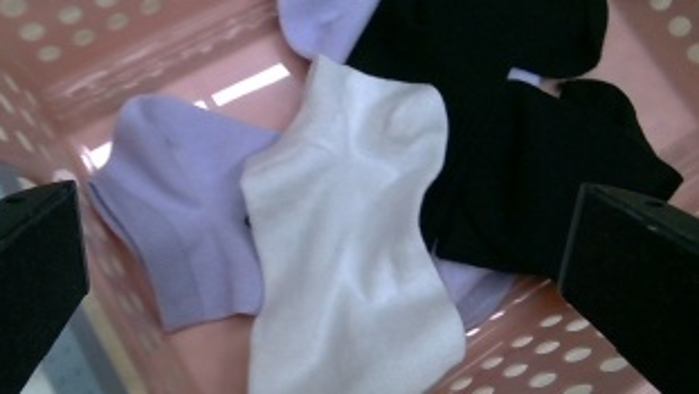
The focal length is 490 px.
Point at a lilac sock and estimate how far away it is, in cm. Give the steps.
Position in the image: (165, 185)
Endpoints: (167, 329), (189, 105)
Size in the image = sqrt((189 - 167)^2 + (329 - 105)^2) = 225 px
Actual size: about 9.4 cm
Depth = focal length * actual size / size in the image = 490 * 9.4 / 225 = 20.5 cm
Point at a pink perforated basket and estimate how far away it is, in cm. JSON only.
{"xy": [52, 21], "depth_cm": 18.1}
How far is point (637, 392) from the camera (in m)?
0.131
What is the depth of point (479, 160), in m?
0.201
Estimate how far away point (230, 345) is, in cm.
20.1
